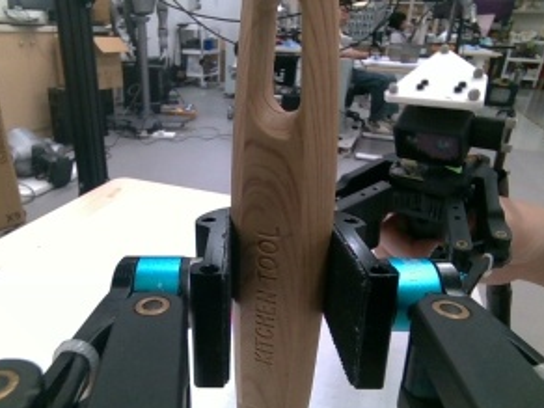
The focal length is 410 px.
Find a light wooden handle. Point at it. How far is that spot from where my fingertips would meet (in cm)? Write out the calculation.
Where the fingertips would meet: at (271, 250), depth ≈ 11.4 cm
Light wooden handle: at (284, 142), depth ≈ 8.5 cm
Forward = object depth − fingertip depth = 8.5 − 11.4 = -2.9 cm
Right of the fingertips ≈ 0.0 cm
Down from the fingertips ≈ -2.4 cm
Total distance = √(forward² + right² + down²) = √((-2.9)² + 0.0² + (-2.4)²) = 3.8 cm
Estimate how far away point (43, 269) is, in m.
0.454
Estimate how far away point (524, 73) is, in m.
4.972
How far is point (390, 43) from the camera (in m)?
3.108
